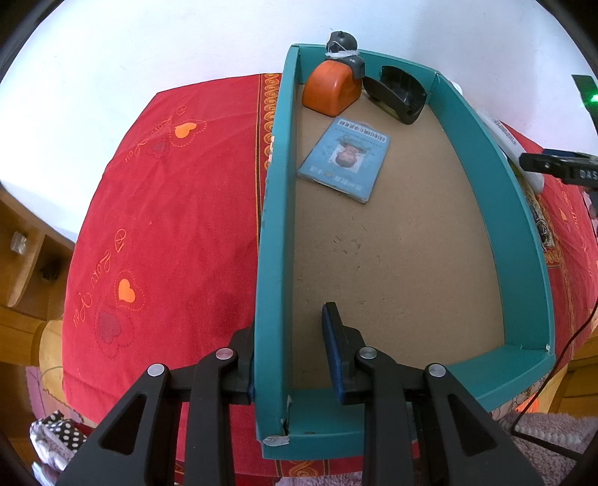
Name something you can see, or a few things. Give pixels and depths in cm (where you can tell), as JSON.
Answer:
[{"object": "teal tray", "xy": [523, 209]}, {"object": "blue ID card", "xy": [346, 161], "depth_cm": 16.7}, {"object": "red cloth", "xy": [168, 187], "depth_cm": 16.1}, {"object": "orange tape dispenser", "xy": [329, 90], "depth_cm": 16.7}, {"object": "white wall", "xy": [150, 56]}]

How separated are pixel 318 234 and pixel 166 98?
0.940ft

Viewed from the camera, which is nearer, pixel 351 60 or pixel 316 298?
pixel 316 298

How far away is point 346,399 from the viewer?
6.3 centimetres

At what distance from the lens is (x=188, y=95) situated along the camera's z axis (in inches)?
8.58

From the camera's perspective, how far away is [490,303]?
0.131 metres

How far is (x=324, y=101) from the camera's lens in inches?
7.00

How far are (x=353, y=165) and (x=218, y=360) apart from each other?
0.519 feet

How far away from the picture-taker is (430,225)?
0.153m

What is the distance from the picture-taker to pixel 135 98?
8.90 inches

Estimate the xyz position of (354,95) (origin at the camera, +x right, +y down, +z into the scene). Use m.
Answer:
(0.057, -0.163, 0.197)

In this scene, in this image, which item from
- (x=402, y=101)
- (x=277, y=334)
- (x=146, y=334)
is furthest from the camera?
(x=402, y=101)

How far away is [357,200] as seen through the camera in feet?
0.516

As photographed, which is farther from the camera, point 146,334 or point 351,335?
point 146,334

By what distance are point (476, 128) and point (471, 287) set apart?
0.482ft

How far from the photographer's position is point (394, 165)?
17.4cm

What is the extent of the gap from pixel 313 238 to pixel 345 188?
0.045m

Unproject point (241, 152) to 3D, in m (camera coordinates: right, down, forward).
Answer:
(-0.049, -0.082, 0.174)
